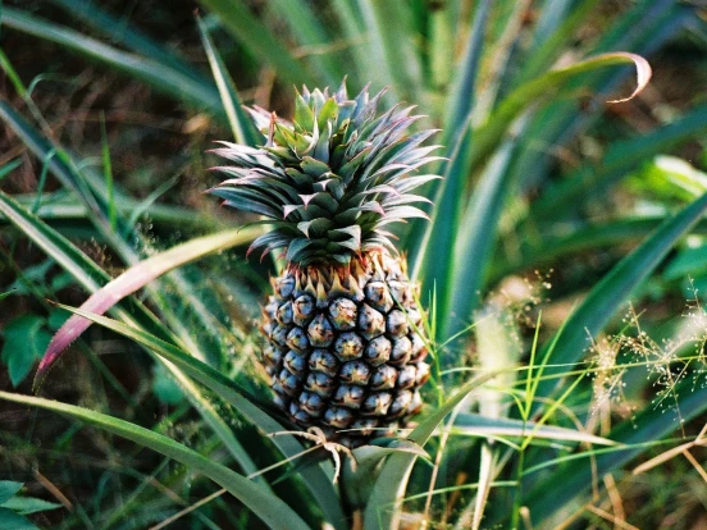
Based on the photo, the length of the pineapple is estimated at 10.2 inches.
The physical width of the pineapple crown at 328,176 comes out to 6.5 inches.
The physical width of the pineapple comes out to 4.2 inches.
